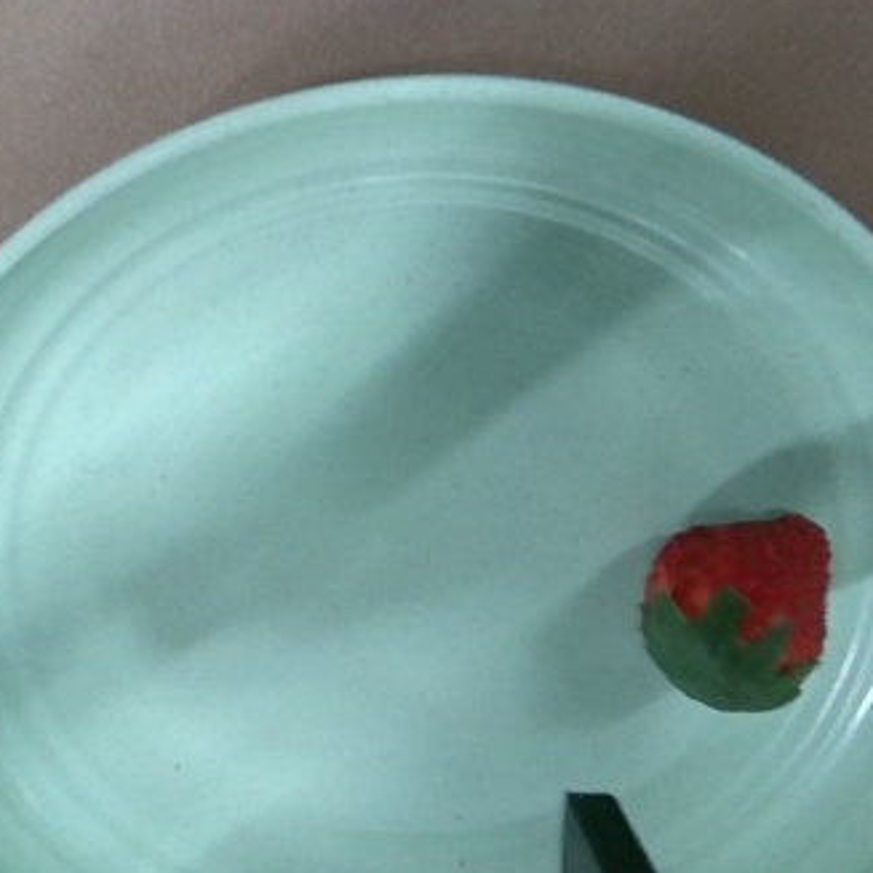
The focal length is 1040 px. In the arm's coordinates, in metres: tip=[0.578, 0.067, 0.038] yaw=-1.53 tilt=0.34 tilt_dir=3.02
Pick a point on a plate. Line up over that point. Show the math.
Plate: pixel (268, 471)
Where the gripper would land: (289, 653)
Offset right in the picture ≈ -0.002 m
Offset up in the picture ≈ 0.039 m
Picture right, in the arm's axes = (cos(yaw), sin(yaw)) = (cos(-1.53), sin(-1.53)) = (0.041, -0.999)
Picture up, in the arm's axes = (-sin(yaw), cos(yaw)) = (0.999, 0.041)
Move = offset right × picture right + offset up × picture up = -0.002 × (0.041, -0.999) + 0.039 × (0.999, 0.041) = (0.039, 0.004) m
Goal = tip + move = (0.578, 0.067) + (0.039, 0.004) = (0.617, 0.071) m
Length of the move = √(0.039² + 0.004²) = 0.039 m
Lined up already (within 0.02 m)? 0.039 ≥ 0.02, so no
